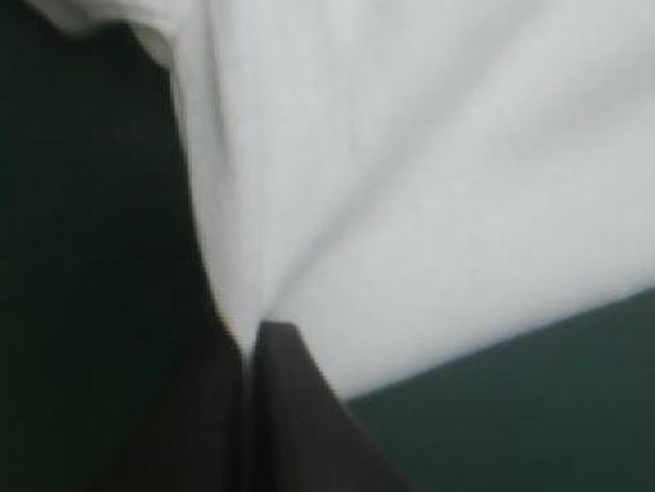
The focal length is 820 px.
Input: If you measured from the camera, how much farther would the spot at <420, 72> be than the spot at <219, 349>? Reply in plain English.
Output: Just about 9 cm.
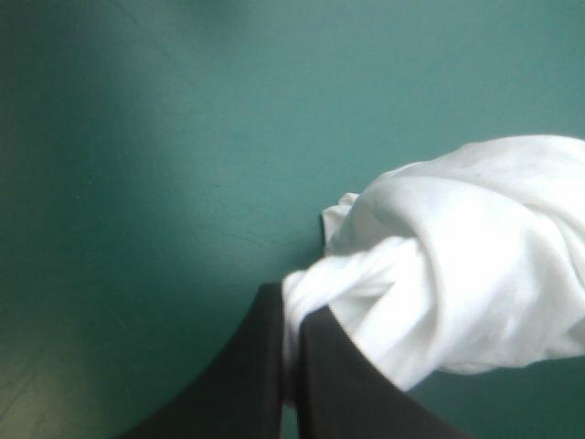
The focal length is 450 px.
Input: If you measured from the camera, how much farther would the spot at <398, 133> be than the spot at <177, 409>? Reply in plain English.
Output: Just about 29 cm.
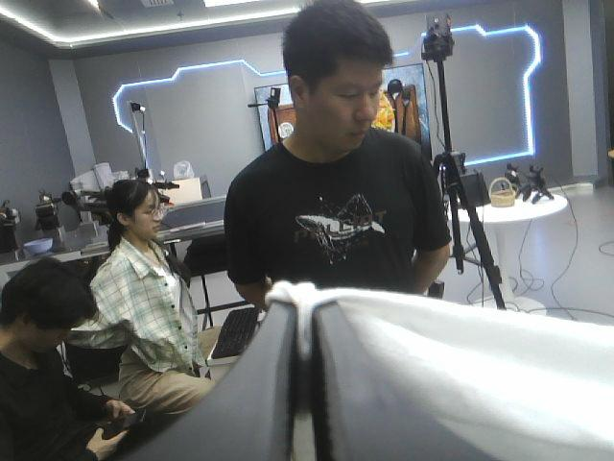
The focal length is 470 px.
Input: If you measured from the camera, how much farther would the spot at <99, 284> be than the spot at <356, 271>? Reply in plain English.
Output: Just about 85 cm.
